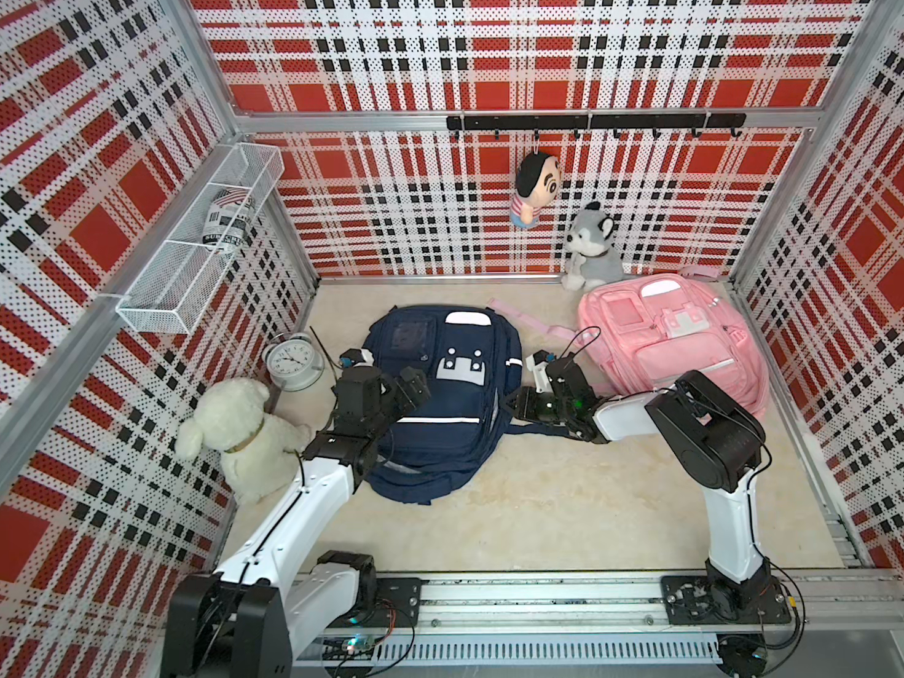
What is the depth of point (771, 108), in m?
0.915
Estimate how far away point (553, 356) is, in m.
0.936
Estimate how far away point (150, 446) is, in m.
0.716
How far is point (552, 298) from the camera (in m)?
1.209
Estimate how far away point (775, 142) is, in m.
0.980
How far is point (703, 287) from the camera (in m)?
1.155
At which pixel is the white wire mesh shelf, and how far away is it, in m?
(172, 292), 0.697 m
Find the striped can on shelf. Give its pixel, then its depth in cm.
(229, 214), 76.6 cm
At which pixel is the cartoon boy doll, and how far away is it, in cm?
(538, 174), 91.9 cm
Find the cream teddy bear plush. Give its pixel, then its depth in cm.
(230, 420), 77.2 cm
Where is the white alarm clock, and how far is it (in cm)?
(295, 362), 101.9 cm
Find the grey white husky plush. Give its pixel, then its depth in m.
(592, 263), 1.128 m
